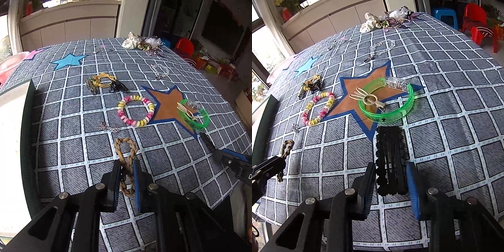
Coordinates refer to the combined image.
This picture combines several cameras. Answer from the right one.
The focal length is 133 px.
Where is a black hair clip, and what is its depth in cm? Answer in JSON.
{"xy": [391, 158], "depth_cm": 13.0}
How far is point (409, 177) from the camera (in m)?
0.099
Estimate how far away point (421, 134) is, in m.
0.149
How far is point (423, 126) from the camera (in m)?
0.152
